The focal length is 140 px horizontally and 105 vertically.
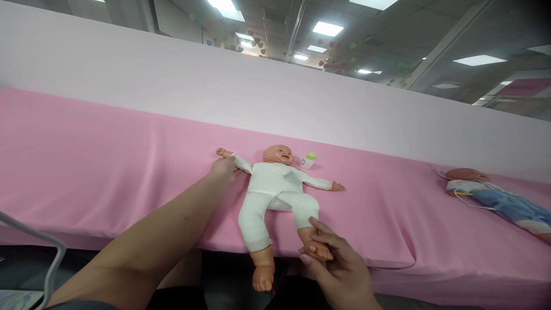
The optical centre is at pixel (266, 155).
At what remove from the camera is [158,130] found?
0.657 m

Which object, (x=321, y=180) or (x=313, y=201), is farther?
(x=321, y=180)

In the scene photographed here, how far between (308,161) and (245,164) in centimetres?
27.2

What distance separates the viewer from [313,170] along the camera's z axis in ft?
1.933

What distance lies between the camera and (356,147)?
43.24 inches

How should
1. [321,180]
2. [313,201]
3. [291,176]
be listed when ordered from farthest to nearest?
[321,180]
[291,176]
[313,201]

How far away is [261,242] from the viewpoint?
10.39 inches

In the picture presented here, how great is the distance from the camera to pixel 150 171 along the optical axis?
431 millimetres

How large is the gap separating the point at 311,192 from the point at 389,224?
0.242 m

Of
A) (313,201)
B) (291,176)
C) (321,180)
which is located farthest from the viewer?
(321,180)

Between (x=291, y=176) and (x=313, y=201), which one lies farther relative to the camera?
(x=291, y=176)

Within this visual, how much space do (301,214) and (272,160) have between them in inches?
9.95

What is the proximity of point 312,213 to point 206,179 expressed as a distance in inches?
9.86

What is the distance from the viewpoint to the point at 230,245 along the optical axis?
0.289 m

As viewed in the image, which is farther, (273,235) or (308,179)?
(308,179)

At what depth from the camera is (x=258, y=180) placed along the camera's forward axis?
1.334 ft

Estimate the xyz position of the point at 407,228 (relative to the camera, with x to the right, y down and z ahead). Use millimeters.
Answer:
(425, 294, 414)

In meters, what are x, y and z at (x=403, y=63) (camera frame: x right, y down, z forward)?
(1.763, -1.546, 1.769)

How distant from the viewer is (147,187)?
37.7 centimetres

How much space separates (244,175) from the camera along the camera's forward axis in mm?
467

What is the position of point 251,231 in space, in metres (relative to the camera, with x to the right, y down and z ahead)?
(-0.029, 0.204, 0.273)

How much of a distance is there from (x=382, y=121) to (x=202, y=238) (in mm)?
1257

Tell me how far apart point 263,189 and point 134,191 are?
0.336 metres
